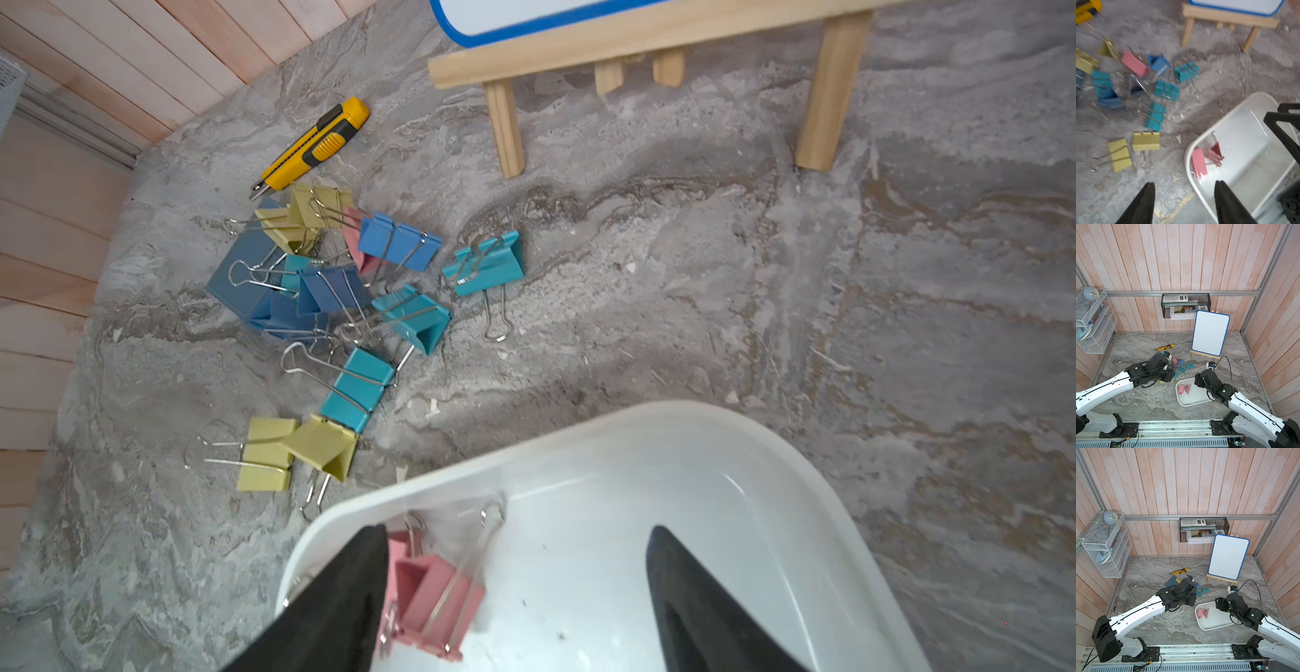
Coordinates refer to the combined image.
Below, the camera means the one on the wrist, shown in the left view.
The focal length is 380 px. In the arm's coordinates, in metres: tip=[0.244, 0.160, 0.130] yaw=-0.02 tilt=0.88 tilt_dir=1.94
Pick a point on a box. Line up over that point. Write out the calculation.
Box: pixel (641, 494)
Going straight down, the gripper lands at: (613, 507)
Gap right in the image ~ 0.014 m
Gap up in the image ~ 0.005 m
Image right, in the arm's axes = (cos(yaw), sin(yaw)) = (cos(-0.02), sin(-0.02)) = (1.000, -0.020)
Image up, in the arm's axes = (-sin(yaw), cos(yaw)) = (0.020, 1.000)
Move = gap right * image right + gap up * image up = 0.014 * (1.000, -0.020) + 0.005 * (0.020, 1.000) = (0.014, 0.005) m
New position = tip + move = (0.244, 0.160) + (0.014, 0.005) = (0.258, 0.165) m
Distance to move = sqrt(0.014**2 + 0.005**2) = 0.015 m
Lined up before moving (within 0.02 m)? 0.015 < 0.02, so yes
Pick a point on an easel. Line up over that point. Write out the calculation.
Easel: pixel (505, 116)
Going straight down, the gripper lands at: (613, 507)
Gap right in the image ~ -0.043 m
Gap up in the image ~ 0.220 m
Image right, in the arm's axes = (cos(yaw), sin(yaw)) = (cos(-0.02), sin(-0.02)) = (1.000, -0.020)
Image up, in the arm's axes = (-sin(yaw), cos(yaw)) = (0.020, 1.000)
Move = gap right * image right + gap up * image up = -0.043 * (1.000, -0.020) + 0.220 * (0.020, 1.000) = (-0.039, 0.221) m
New position = tip + move = (0.244, 0.160) + (-0.039, 0.221) = (0.205, 0.381) m
Distance to move = sqrt((-0.039)**2 + 0.221**2) = 0.224 m
Lined up before moving (within 0.02 m)? 0.224 >= 0.02, so no
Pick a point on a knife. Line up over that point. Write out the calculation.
Knife: pixel (314, 146)
Going straight down, the gripper lands at: (613, 507)
Gap right in the image ~ -0.271 m
Gap up in the image ~ 0.305 m
Image right, in the arm's axes = (cos(yaw), sin(yaw)) = (cos(-0.02), sin(-0.02)) = (1.000, -0.020)
Image up, in the arm's axes = (-sin(yaw), cos(yaw)) = (0.020, 1.000)
Move = gap right * image right + gap up * image up = -0.271 * (1.000, -0.020) + 0.305 * (0.020, 1.000) = (-0.265, 0.310) m
New position = tip + move = (0.244, 0.160) + (-0.265, 0.310) = (-0.021, 0.470) m
Distance to move = sqrt((-0.265)**2 + 0.310**2) = 0.408 m
Lined up before moving (within 0.02 m)? 0.408 >= 0.02, so no
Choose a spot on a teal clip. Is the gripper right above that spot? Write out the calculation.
Teal clip: pixel (486, 265)
Going straight down, the gripper lands at: (613, 507)
Gap right in the image ~ -0.070 m
Gap up in the image ~ 0.138 m
Image right, in the arm's axes = (cos(yaw), sin(yaw)) = (cos(-0.02), sin(-0.02)) = (1.000, -0.020)
Image up, in the arm's axes = (-sin(yaw), cos(yaw)) = (0.020, 1.000)
Move = gap right * image right + gap up * image up = -0.070 * (1.000, -0.020) + 0.138 * (0.020, 1.000) = (-0.067, 0.139) m
New position = tip + move = (0.244, 0.160) + (-0.067, 0.139) = (0.177, 0.299) m
Distance to move = sqrt((-0.067)**2 + 0.139**2) = 0.154 m
Lined up (within 0.02 m)? 0.154 >= 0.02, so no
